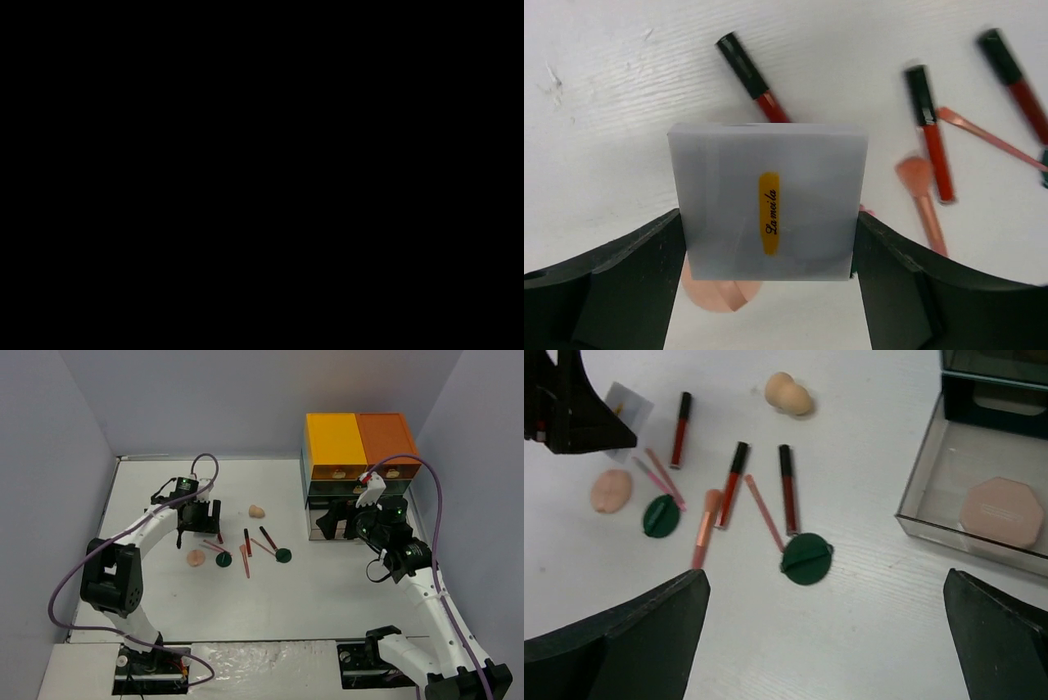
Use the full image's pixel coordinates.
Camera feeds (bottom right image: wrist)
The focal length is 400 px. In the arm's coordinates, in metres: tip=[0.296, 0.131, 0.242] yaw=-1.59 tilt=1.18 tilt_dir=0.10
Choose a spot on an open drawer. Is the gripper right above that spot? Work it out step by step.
Open drawer: pixel (929, 496)
Going straight down, the gripper lands at: (903, 619)
Offset right in the picture ≈ 0.033 m
Offset up in the picture ≈ 0.115 m
Picture right, in the arm's axes = (cos(yaw), sin(yaw)) = (cos(-1.59), sin(-1.59)) = (-0.019, -1.000)
Picture up, in the arm's axes = (-sin(yaw), cos(yaw)) = (1.000, -0.019)
Move = offset right × picture right + offset up × picture up = 0.033 × (-0.019, -1.000) + 0.115 × (1.000, -0.019) = (0.114, -0.035) m
Target = tip + move = (0.296, 0.131) + (0.114, -0.035) = (0.410, 0.096) m
Length of the move = √(0.114² + (-0.035)²) = 0.119 m
Lined up (within 0.02 m)? 0.119 ≥ 0.02, so no
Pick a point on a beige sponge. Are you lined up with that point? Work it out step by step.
Beige sponge: pixel (787, 394)
Going straight down, the gripper lands at: (903, 619)
Offset right in the picture ≈ -0.106 m
Offset up in the picture ≈ 0.238 m
Picture right, in the arm's axes = (cos(yaw), sin(yaw)) = (cos(-1.59), sin(-1.59)) = (-0.019, -1.000)
Picture up, in the arm's axes = (-sin(yaw), cos(yaw)) = (1.000, -0.019)
Move = offset right × picture right + offset up × picture up = -0.106 × (-0.019, -1.000) + 0.238 × (1.000, -0.019) = (0.240, 0.101) m
Target = tip + move = (0.296, 0.131) + (0.240, 0.101) = (0.536, 0.232) m
Length of the move = √(0.240² + 0.101²) = 0.260 m
Lined up (within 0.02 m)? 0.260 ≥ 0.02, so no
